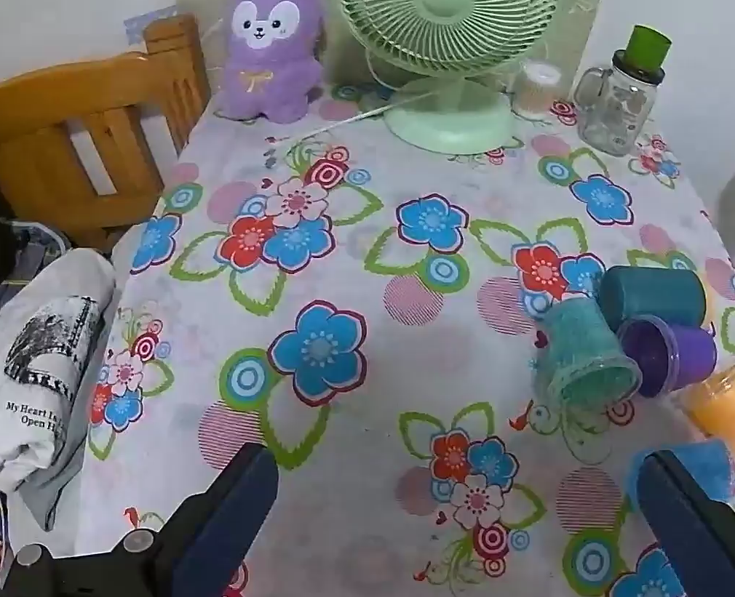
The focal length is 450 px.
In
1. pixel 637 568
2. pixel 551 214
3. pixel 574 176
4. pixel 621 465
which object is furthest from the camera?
pixel 574 176

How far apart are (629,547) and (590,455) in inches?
3.43

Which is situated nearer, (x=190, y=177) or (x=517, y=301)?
(x=517, y=301)

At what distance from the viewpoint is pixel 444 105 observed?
0.534 meters

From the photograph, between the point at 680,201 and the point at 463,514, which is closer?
the point at 463,514

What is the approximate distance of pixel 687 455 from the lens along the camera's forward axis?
10.07 inches

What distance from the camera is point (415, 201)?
47.3 cm

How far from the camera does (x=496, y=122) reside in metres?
0.532

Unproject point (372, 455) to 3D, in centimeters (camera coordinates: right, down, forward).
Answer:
(0.1, 11.9, 32.7)

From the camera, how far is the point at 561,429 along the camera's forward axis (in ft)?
1.083

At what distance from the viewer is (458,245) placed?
1.440 ft

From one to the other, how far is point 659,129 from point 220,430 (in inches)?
29.59

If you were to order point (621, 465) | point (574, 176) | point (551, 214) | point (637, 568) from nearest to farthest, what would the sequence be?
point (637, 568), point (621, 465), point (551, 214), point (574, 176)

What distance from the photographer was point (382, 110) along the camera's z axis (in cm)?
56.8

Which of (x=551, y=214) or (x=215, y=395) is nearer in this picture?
(x=215, y=395)

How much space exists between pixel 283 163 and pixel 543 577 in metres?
0.499

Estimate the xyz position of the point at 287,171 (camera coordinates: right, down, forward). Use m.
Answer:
(-0.098, -0.147, 0.507)

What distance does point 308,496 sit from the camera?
0.311 m

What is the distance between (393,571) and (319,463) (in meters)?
0.099

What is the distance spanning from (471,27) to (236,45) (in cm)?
30.9

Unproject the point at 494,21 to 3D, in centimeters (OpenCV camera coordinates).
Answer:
(10.2, -25.4, 33.7)

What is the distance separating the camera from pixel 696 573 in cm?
5.9

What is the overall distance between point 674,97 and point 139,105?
2.949ft
